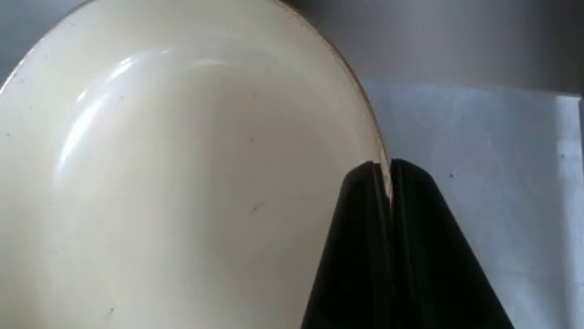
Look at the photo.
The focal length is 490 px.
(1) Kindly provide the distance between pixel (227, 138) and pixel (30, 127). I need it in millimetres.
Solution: About 66 mm apart.
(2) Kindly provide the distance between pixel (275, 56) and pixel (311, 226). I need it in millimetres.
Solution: About 54 mm apart.
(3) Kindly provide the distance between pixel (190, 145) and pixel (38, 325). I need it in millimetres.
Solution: About 75 mm apart.
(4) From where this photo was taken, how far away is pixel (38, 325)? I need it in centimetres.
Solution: 16.6 cm.
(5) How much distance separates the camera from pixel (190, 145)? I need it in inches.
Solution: Maybe 6.6 in.
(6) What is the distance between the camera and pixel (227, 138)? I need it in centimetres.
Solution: Around 16.3 cm.
